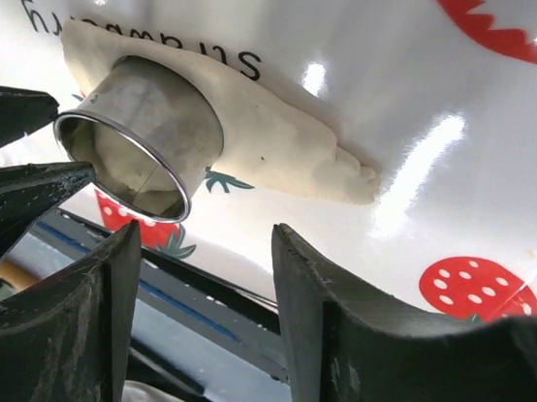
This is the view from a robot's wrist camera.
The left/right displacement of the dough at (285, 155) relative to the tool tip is 0.029 meters to the right.
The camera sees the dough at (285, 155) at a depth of 0.154 meters.
